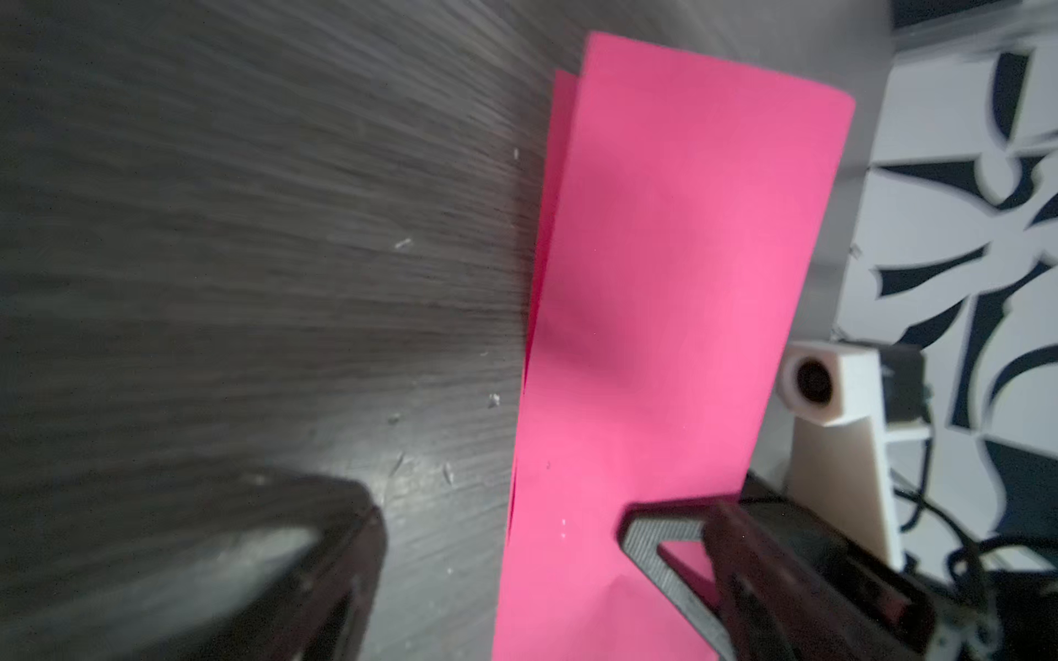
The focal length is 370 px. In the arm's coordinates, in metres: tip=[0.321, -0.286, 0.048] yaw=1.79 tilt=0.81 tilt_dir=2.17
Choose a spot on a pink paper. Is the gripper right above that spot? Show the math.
Pink paper: at (703, 155)
Spot straight below the gripper: (469, 475)
Offset right in the picture ≈ 0.060 m
Offset up in the picture ≈ 0.092 m
Picture right, in the arm's axes = (cos(yaw), sin(yaw)) = (cos(1.79), sin(1.79)) = (-0.217, 0.976)
Picture up, in the arm's axes = (-sin(yaw), cos(yaw)) = (-0.976, -0.217)
Move = offset right × picture right + offset up × picture up = 0.060 × (-0.217, 0.976) + 0.092 × (-0.976, -0.217) = (-0.103, 0.039) m
Target = tip + move = (0.321, -0.286) + (-0.103, 0.039) = (0.218, -0.247) m
Distance to move = √((-0.103)² + 0.039²) = 0.110 m
Lined up (within 0.02 m)? 0.110 ≥ 0.02, so no
